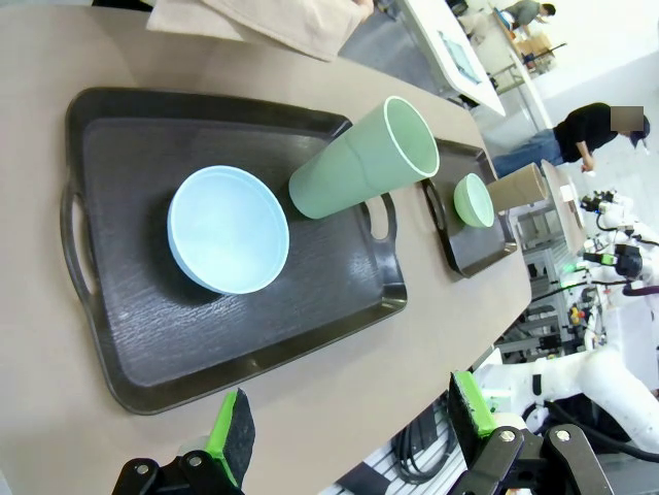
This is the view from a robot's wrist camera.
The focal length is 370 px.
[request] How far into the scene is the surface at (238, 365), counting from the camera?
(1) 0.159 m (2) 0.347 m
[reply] (2)
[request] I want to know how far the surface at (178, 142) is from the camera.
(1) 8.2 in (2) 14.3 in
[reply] (2)
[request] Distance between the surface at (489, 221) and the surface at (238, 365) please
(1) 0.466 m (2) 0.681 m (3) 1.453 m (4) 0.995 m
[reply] (2)
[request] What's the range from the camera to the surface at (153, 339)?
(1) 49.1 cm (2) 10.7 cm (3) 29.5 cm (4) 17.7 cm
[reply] (3)
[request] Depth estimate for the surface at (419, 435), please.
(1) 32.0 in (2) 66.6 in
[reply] (1)
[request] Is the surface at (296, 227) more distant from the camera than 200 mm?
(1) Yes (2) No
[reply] (1)
